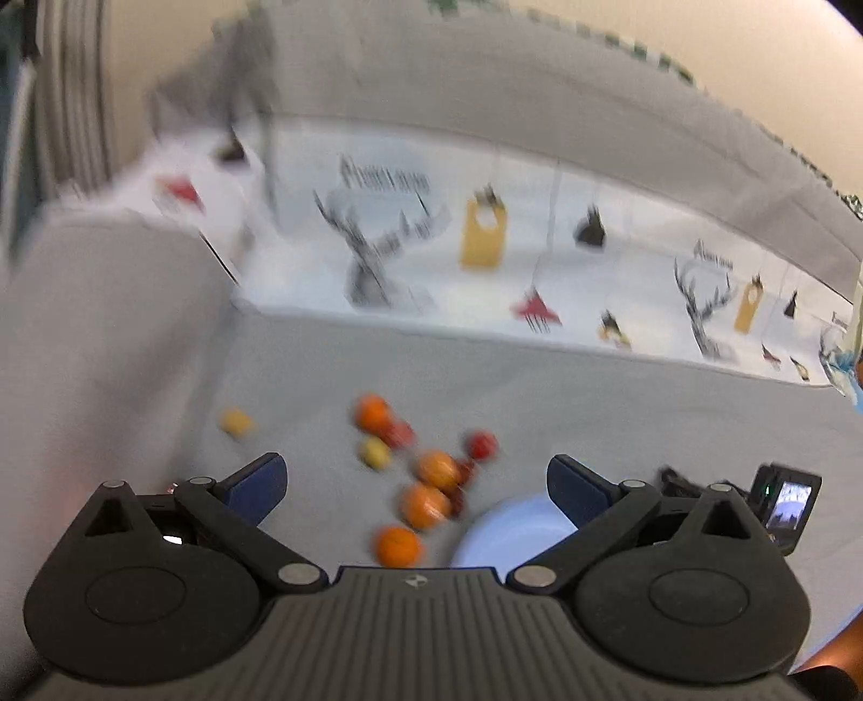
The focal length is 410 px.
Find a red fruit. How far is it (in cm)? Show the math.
Location: (480, 444)
Edges: (465, 448), (498, 443)
Apparent span = √((498 - 465)² + (448 - 443)²) = 33 px
Actual span ≈ 3.5 cm
Distance = focal length · actual span / apparent span = 410 · 3.5 / 33 = 43.5 cm
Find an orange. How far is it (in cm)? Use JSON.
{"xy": [399, 546], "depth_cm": 31.0}
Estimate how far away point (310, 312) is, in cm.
52.2
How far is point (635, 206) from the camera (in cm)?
55.4
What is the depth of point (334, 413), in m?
0.421
